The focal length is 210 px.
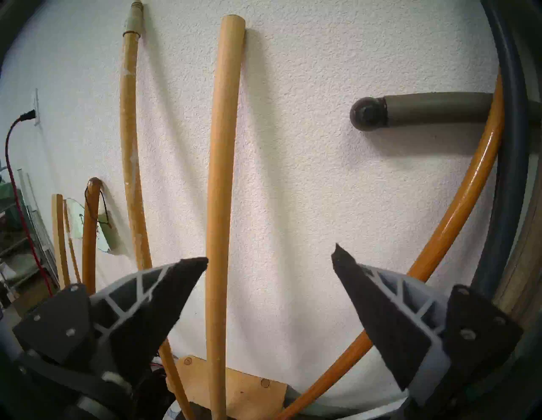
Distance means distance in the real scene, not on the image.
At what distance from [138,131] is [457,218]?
1.584ft

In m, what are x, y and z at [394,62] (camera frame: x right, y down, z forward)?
(0.147, -0.167, 0.207)

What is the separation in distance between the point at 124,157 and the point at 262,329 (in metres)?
0.442

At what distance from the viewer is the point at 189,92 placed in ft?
0.971

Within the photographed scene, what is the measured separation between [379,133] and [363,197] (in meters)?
0.086

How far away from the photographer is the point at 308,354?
0.447 meters

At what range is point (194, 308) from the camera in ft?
1.668

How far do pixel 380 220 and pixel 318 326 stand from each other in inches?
10.25

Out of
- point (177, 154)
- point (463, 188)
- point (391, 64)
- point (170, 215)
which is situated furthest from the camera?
point (170, 215)

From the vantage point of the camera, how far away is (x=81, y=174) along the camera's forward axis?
45.7 centimetres

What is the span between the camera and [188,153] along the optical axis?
1.107 ft

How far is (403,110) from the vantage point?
18.9cm

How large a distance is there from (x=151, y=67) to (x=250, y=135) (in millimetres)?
207

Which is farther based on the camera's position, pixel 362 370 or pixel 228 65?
pixel 362 370

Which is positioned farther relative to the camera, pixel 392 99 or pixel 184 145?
pixel 184 145

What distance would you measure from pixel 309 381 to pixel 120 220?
2.144 ft

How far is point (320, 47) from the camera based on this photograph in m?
0.226

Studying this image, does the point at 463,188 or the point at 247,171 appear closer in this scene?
the point at 463,188

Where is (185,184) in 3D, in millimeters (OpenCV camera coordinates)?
(-149, -40, 364)

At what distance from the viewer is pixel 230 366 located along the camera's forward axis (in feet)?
1.937

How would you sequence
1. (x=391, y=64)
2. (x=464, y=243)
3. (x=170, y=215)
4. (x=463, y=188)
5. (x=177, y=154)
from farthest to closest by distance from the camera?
(x=170, y=215), (x=177, y=154), (x=464, y=243), (x=391, y=64), (x=463, y=188)

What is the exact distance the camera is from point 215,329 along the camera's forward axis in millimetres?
292

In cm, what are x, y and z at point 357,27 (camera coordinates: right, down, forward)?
(10.4, -20.9, 20.4)
